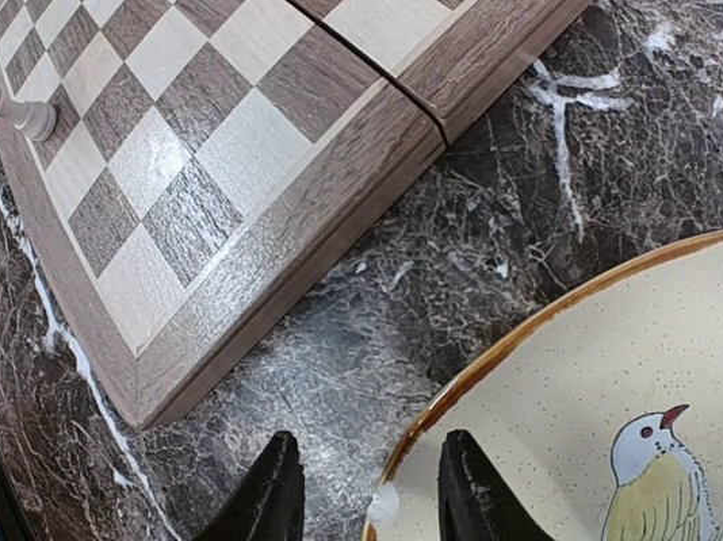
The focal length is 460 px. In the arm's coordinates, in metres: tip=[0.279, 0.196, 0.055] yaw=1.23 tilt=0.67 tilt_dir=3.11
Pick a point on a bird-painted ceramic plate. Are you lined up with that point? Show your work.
Bird-painted ceramic plate: at (645, 411)
Spot straight below the gripper: (407, 407)
Gap right in the image ≈ 0.072 m
Gap up in the image ≈ -0.001 m
Image right, in the arm's axes = (cos(yaw), sin(yaw)) = (cos(1.23), sin(1.23)) = (0.334, 0.942)
Image up, in the arm's axes = (-sin(yaw), cos(yaw)) = (-0.942, 0.334)
Move = gap right × image right + gap up × image up = 0.072 × (0.334, 0.942) + (-0.001) × (-0.942, 0.334) = (0.025, 0.067) m
Goal = tip + move = (0.279, 0.196) + (0.025, 0.067) = (0.304, 0.263) m
Distance to move = √(0.025² + 0.067²) = 0.072 m
Lined up (within 0.02 m)? 0.072 ≥ 0.02, so no
